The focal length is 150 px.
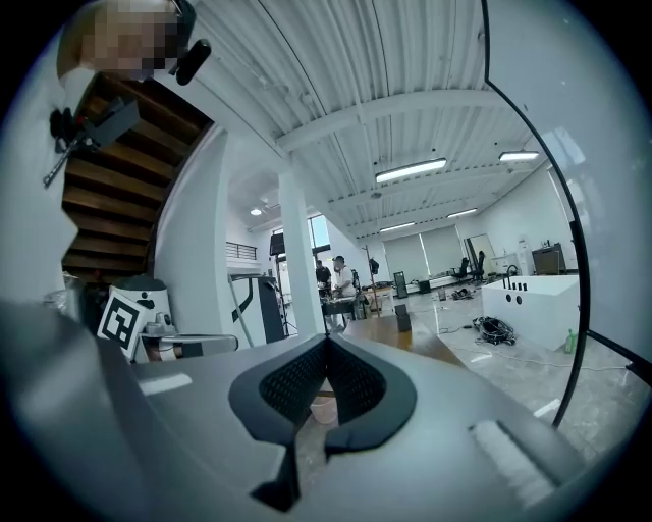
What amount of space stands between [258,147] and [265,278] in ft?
4.669

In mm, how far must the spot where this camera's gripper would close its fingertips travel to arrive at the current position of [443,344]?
822

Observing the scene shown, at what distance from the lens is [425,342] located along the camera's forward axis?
26.16 inches

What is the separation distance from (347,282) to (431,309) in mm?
2200

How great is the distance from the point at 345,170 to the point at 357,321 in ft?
7.553

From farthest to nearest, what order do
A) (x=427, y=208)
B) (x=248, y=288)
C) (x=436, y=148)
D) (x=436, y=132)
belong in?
1. (x=427, y=208)
2. (x=436, y=148)
3. (x=436, y=132)
4. (x=248, y=288)

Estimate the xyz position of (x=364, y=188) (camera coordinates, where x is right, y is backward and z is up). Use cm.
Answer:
(74.5, -295.7, 144.2)

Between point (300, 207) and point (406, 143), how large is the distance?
1.839m

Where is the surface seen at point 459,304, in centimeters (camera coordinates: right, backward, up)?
(303.9, -282.4, -106.1)

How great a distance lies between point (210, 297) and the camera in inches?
33.48

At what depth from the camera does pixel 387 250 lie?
16.052 feet

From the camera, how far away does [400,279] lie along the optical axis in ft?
15.666

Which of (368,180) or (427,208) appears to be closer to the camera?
(368,180)

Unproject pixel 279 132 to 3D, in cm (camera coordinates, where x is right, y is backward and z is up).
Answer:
(-57.1, -147.6, 149.4)

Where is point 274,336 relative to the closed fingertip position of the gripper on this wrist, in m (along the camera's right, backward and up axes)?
(-0.544, -1.336, -0.760)

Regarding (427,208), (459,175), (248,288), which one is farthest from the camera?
(427,208)

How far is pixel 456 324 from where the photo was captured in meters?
2.001

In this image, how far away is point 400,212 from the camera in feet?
14.149

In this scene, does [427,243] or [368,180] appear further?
[427,243]

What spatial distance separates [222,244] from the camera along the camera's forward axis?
3.074 feet

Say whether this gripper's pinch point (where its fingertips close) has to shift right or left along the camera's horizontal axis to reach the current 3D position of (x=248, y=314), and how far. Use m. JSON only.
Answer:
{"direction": "left", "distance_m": 0.726}

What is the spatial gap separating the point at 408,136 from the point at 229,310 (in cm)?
280.3

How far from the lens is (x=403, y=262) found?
4.675m

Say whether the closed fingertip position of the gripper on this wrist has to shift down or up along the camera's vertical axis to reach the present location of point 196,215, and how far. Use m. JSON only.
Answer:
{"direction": "up", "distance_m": 0.411}

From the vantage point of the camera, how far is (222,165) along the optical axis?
3.265 ft

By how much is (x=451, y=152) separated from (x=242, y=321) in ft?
11.989

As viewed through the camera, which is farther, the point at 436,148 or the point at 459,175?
the point at 459,175
